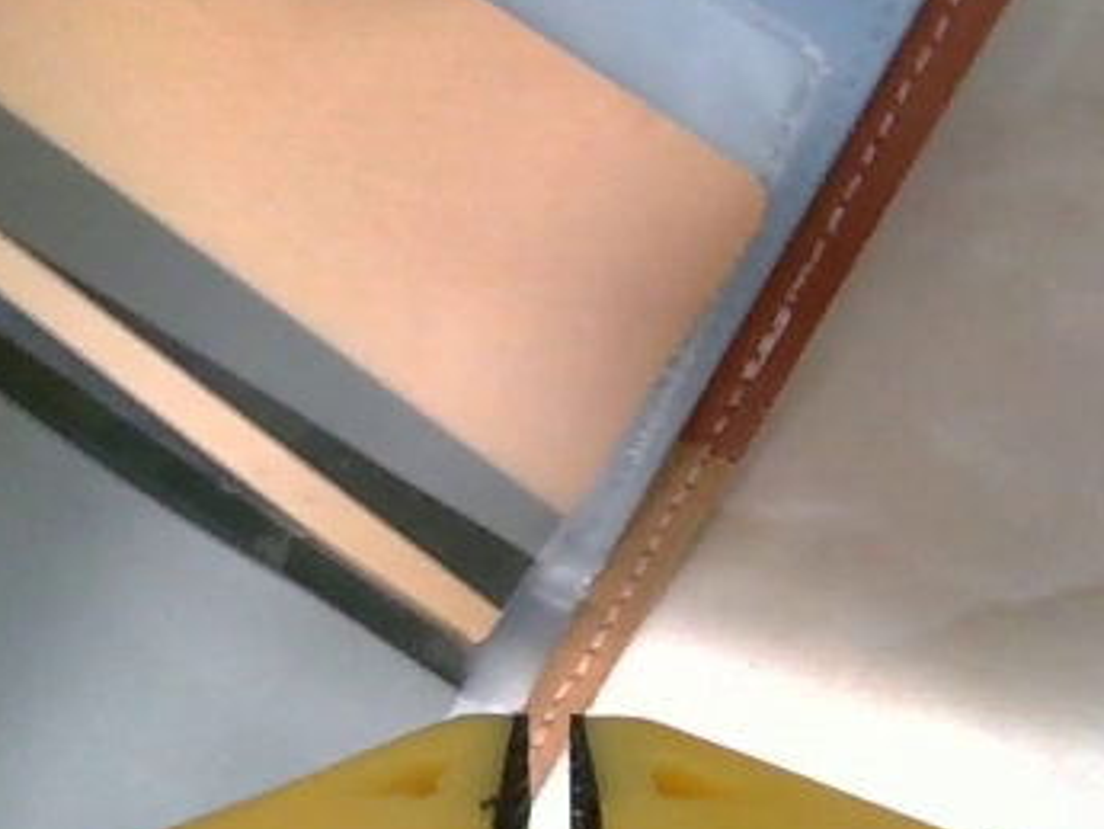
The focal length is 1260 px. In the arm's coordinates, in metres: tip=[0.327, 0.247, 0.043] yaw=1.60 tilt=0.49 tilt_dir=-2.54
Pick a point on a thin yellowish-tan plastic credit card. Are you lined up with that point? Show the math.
Thin yellowish-tan plastic credit card: pixel (321, 129)
Where the gripper would land: (634, 654)
Offset right in the picture ≈ -0.025 m
Offset up in the picture ≈ 0.050 m
Picture right, in the arm's axes = (cos(yaw), sin(yaw)) = (cos(1.60), sin(1.60)) = (-0.029, 1.000)
Picture up, in the arm's axes = (-sin(yaw), cos(yaw)) = (-1.000, -0.029)
Move = offset right * picture right + offset up * picture up = -0.025 * (-0.029, 1.000) + 0.050 * (-1.000, -0.029) = (-0.049, -0.026) m
Goal = tip + move = (0.327, 0.247) + (-0.049, -0.026) = (0.278, 0.221) m
Length of the move = sqrt((-0.049)^2 + (-0.026)^2) = 0.055 m
Lined up (within 0.02 m)? 0.055 >= 0.02, so no
